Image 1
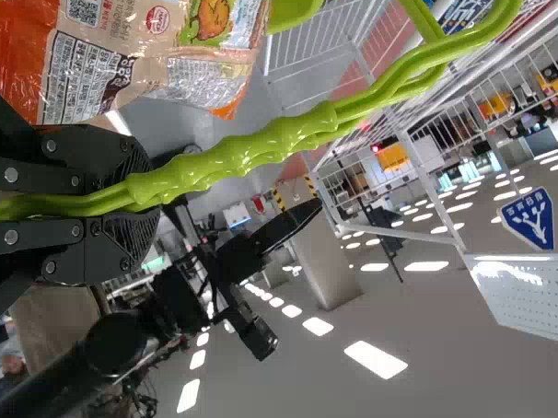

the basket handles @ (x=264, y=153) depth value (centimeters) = 14.9
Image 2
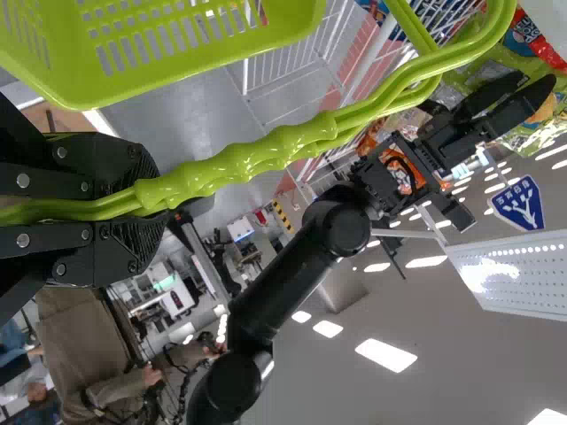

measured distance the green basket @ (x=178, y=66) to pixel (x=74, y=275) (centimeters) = 24.8
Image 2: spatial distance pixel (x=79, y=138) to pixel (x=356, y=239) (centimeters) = 37.0
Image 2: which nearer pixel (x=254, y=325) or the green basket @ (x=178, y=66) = green basket @ (x=178, y=66)
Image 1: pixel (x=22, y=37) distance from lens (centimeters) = 19.0
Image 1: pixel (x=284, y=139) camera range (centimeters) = 15.1
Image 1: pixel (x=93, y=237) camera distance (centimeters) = 15.1
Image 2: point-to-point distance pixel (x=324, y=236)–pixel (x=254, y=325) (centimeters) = 15.2
